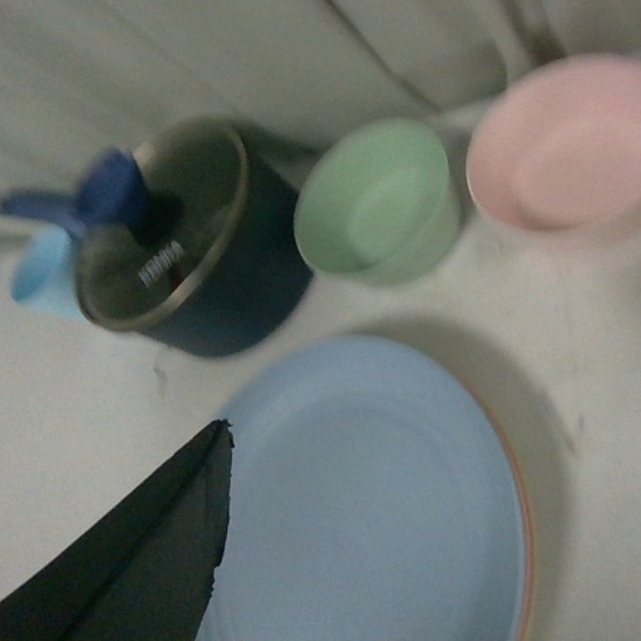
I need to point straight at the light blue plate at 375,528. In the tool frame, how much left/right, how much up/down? The in-plane displacement from the gripper axis to the light blue plate at 375,528 amounts to 23 millimetres to the left and 213 millimetres down.
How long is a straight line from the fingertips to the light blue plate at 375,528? The light blue plate at 375,528 lies roughly 258 millimetres from the fingertips.
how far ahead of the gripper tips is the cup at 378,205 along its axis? For the fingertips to be even with the cup at 378,205, the arm must advance 329 millimetres.
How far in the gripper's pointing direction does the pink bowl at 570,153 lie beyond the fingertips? Measured along the approach axis, the fingertips are short of the pink bowl by 289 millimetres.
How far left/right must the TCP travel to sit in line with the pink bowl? To line the gripper up with the pink bowl, it needs to move 97 millimetres to the right.
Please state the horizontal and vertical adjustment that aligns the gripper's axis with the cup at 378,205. To center the cup at 378,205 on the tool axis, the gripper moves 25 millimetres to the left and 93 millimetres down.
